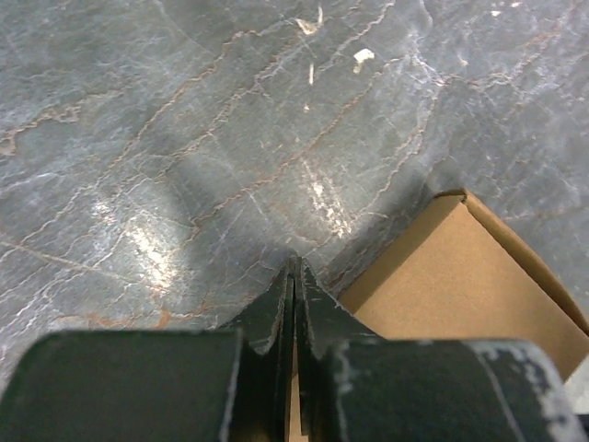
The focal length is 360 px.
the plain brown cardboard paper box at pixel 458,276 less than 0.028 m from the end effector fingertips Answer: No.
